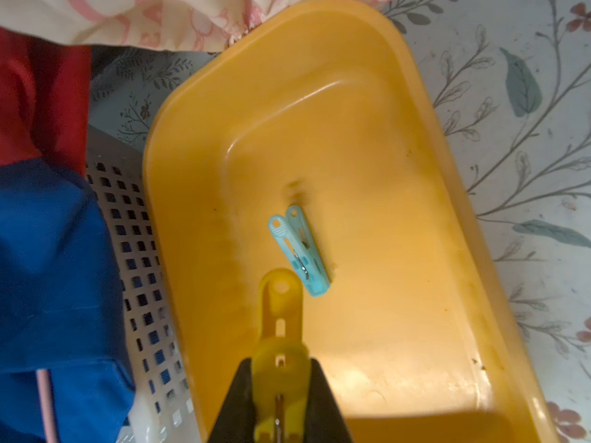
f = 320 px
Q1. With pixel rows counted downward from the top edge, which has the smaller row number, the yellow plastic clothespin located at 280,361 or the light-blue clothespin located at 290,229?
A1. The light-blue clothespin

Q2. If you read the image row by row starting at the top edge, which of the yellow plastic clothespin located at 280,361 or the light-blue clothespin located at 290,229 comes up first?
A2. The light-blue clothespin

